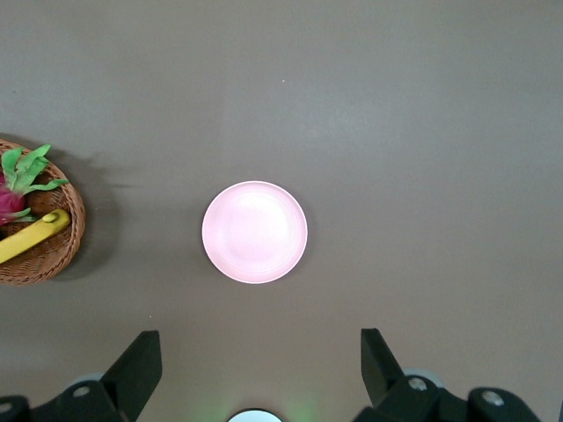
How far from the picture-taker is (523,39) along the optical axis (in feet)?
2.031

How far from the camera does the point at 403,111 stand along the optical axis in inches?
24.91

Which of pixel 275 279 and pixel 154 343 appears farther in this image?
pixel 275 279

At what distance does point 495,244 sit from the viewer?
677mm

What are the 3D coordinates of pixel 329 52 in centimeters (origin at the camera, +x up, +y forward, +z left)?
(29.0, 61.3, -8.3)

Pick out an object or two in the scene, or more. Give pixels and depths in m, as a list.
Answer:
- pink plate (254, 232): 0.652 m
- basket (54, 246): 0.628 m
- banana (34, 237): 0.587 m

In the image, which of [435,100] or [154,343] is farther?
[435,100]

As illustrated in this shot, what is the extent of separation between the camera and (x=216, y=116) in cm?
62.5

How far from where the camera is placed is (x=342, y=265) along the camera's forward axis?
0.674m

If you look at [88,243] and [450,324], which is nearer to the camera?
[88,243]

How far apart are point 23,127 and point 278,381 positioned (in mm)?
695

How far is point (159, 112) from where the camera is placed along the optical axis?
2.037 ft

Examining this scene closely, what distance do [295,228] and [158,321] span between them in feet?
1.095

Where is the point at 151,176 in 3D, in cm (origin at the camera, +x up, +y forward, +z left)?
(6.8, 63.8, 24.7)

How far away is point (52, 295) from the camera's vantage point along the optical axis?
0.668 metres

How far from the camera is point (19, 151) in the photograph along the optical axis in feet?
1.648

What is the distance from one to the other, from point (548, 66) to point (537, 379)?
64.0 centimetres

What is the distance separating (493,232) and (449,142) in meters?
0.203
